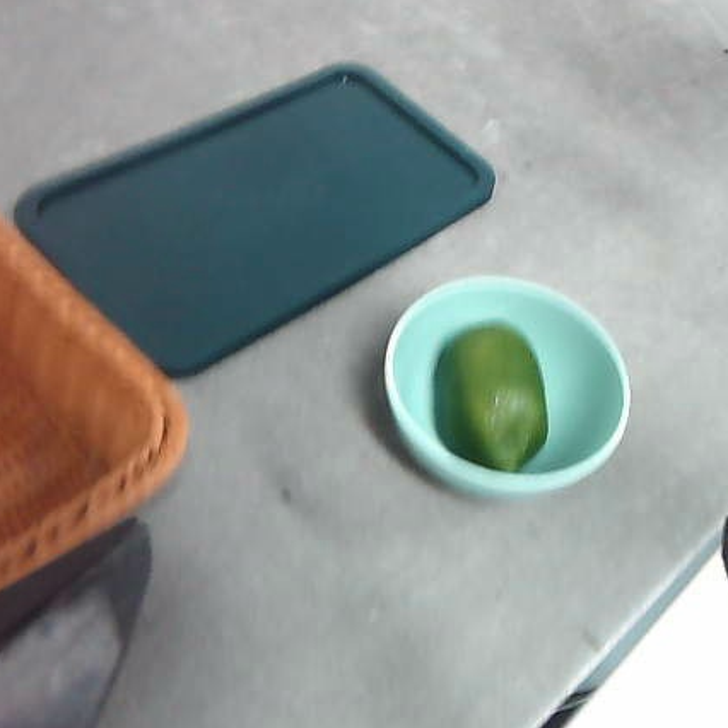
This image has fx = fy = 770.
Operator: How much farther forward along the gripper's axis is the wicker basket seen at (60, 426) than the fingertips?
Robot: around 23.1 cm
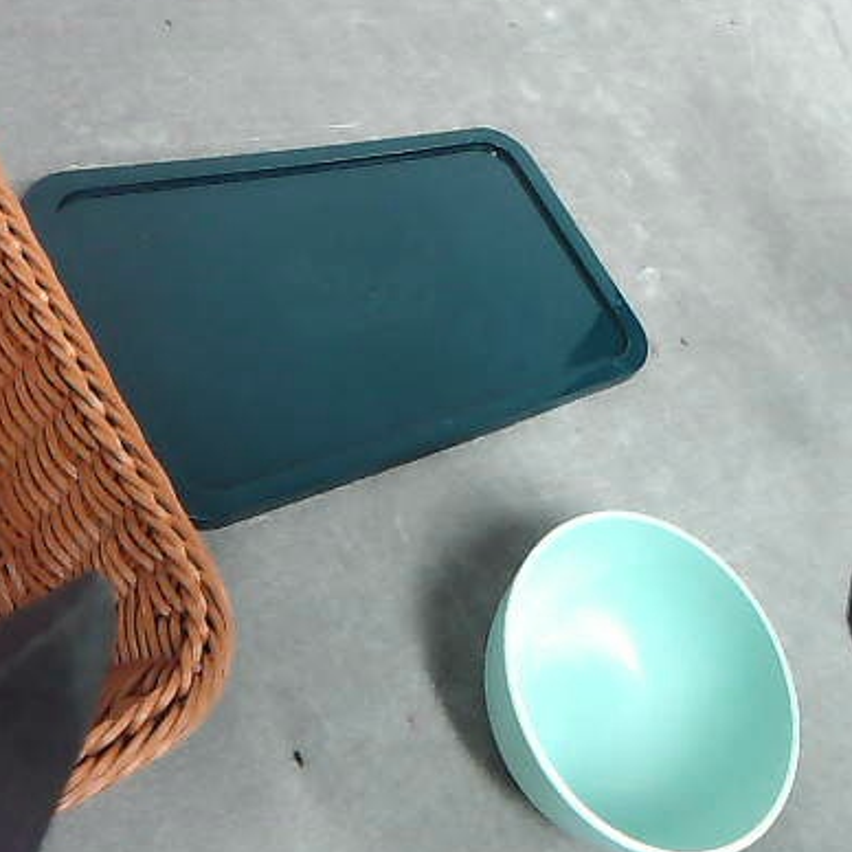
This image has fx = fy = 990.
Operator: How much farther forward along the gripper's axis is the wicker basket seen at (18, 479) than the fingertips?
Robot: around 18.0 cm
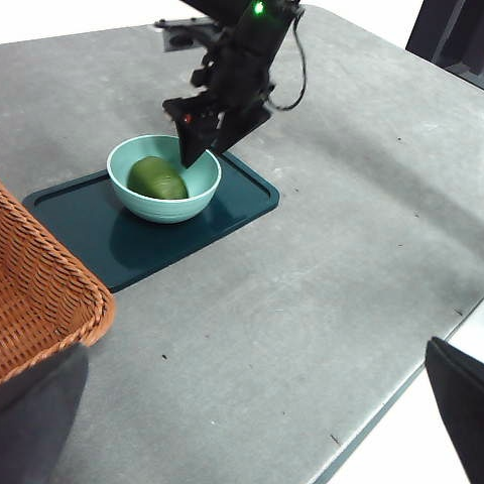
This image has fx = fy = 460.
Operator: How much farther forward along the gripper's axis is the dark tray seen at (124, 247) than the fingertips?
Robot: around 34.3 cm
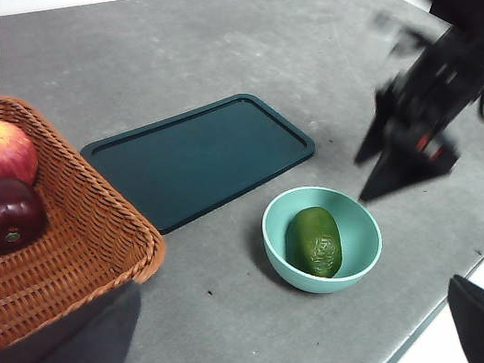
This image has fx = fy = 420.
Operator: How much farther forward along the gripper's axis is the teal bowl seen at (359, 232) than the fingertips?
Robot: around 29.6 cm
